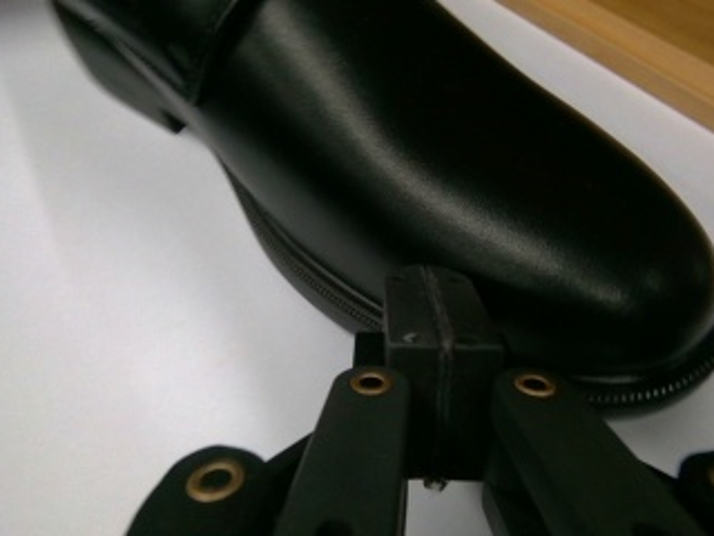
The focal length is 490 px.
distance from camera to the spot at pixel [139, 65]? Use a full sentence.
The camera is separated from the spot at pixel [139, 65] by 0.162m.

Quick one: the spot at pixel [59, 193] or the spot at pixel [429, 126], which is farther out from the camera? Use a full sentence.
Comparing how far the spot at pixel [429, 126] and the spot at pixel [59, 193] are from the camera, the farther is the spot at pixel [59, 193].

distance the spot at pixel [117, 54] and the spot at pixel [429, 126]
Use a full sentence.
Measured in 3D, the distance from the spot at pixel [117, 54] to the spot at pixel [429, 126] is 0.129m.

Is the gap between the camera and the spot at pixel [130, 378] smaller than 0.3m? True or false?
true

